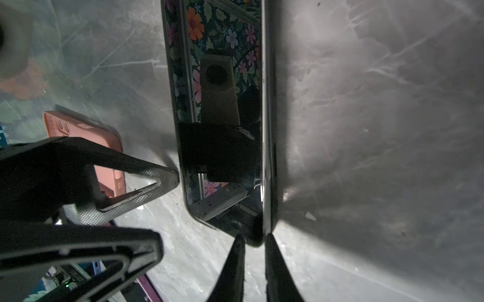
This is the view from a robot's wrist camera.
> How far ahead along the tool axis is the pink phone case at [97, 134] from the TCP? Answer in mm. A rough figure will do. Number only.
98
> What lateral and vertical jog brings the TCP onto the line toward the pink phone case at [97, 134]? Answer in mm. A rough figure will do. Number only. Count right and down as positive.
(-155, -20)
